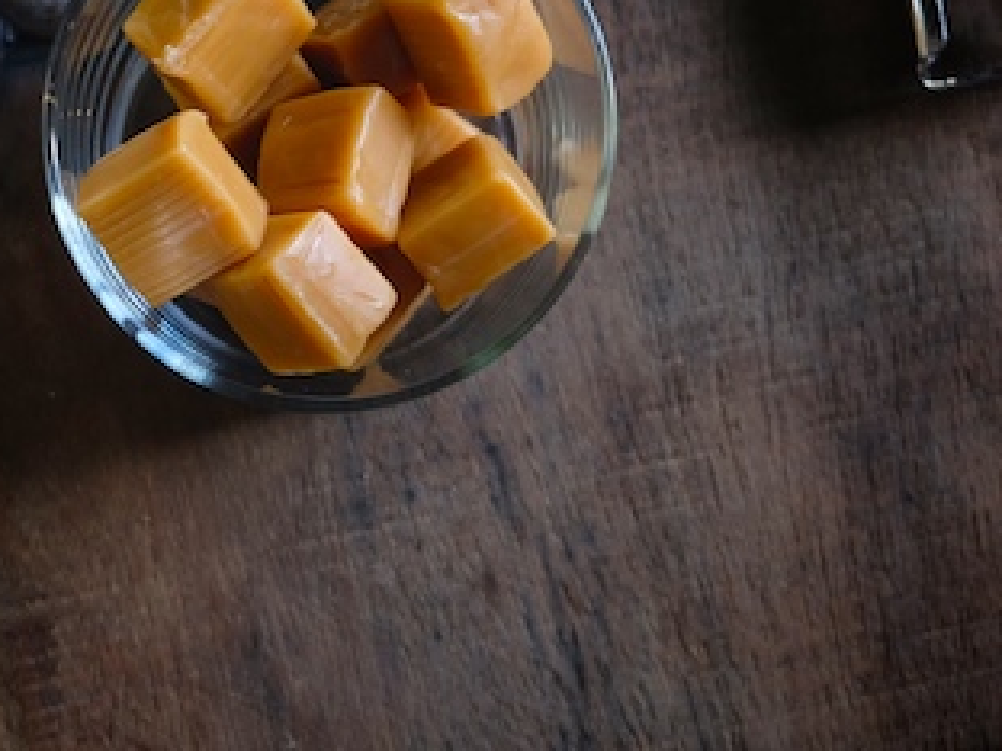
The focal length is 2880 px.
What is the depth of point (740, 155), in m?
0.42
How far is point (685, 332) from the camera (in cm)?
42.2
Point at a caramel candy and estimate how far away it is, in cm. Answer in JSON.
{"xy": [171, 207], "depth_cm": 37.9}
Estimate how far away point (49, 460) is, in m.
0.42
